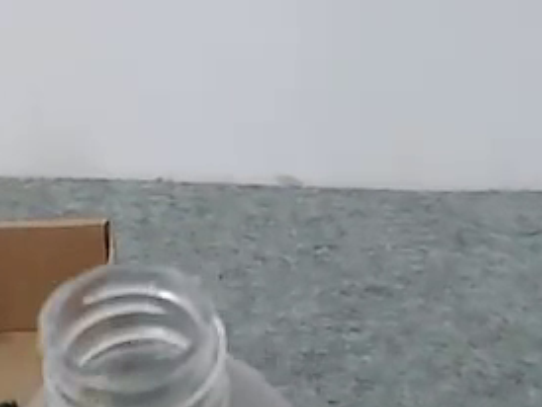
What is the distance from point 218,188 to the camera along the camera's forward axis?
0.487 metres

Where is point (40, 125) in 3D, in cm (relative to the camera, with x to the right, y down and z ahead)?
(-12.7, -4.3, 48.7)

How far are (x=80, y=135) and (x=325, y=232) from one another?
148 millimetres

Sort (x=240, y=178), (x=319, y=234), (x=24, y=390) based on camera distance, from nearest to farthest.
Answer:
1. (x=24, y=390)
2. (x=319, y=234)
3. (x=240, y=178)

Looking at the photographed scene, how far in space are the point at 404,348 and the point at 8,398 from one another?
0.157m

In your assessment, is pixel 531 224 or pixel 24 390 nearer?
pixel 24 390

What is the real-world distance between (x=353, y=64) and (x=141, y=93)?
0.365 ft

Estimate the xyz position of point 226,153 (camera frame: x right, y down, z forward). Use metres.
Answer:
(-0.024, -0.027, 0.486)

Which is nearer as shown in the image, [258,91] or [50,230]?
[50,230]

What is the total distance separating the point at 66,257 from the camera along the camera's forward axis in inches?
13.65

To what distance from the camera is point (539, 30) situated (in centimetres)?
44.2

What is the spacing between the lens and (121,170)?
0.496 metres

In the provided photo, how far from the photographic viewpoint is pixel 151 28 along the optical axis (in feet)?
1.495

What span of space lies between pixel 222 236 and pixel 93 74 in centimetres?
11.4

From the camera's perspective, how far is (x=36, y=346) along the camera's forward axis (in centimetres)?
35.5

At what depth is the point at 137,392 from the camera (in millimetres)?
103

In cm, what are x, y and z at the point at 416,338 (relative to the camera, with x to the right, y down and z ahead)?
(5.9, 5.5, 36.8)

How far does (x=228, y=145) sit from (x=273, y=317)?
0.132 metres

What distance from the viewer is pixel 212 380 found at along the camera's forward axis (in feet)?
0.356

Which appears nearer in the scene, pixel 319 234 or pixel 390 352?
pixel 390 352

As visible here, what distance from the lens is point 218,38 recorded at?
1.495 ft

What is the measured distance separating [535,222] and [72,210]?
0.234 metres

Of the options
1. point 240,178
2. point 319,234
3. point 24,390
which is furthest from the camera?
point 240,178
